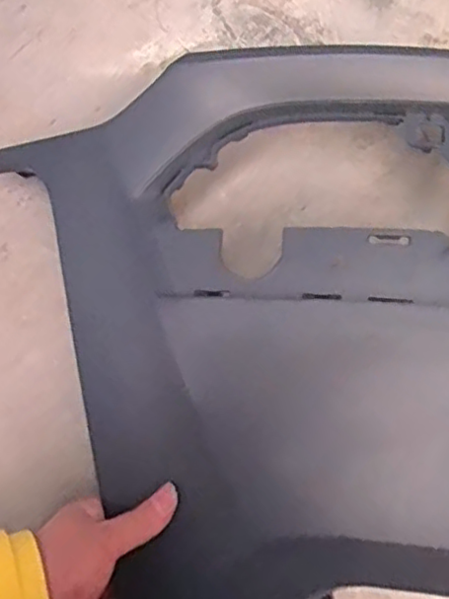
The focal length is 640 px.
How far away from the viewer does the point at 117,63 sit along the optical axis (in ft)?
2.286

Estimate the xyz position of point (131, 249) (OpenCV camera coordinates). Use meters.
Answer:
(-0.075, -0.042, 0.522)

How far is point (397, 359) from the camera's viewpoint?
0.457m

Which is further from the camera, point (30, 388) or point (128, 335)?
point (30, 388)

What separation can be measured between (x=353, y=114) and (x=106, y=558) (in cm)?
39.4

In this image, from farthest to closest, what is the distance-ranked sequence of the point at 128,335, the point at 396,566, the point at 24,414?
the point at 24,414 → the point at 128,335 → the point at 396,566

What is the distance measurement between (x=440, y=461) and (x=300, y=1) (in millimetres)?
543

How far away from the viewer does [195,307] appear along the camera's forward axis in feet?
1.613

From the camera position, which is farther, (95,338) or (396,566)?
(95,338)

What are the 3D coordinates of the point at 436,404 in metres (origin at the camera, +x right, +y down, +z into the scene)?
(0.143, 0.067, 0.449)

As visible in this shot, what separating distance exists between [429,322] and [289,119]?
22.5 cm

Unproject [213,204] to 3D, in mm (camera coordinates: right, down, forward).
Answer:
(-11, -97, 640)

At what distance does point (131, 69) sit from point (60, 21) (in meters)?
0.116

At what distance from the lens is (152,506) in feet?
1.498

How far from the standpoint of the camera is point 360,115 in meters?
0.557

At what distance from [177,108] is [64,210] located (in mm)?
135

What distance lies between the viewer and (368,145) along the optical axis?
66.4 centimetres

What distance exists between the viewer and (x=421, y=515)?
0.439m

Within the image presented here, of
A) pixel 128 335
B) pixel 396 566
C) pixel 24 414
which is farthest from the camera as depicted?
pixel 24 414

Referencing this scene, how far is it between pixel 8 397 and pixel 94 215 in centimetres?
18.4

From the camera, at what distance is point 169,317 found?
0.493m

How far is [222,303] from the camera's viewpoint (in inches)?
19.25
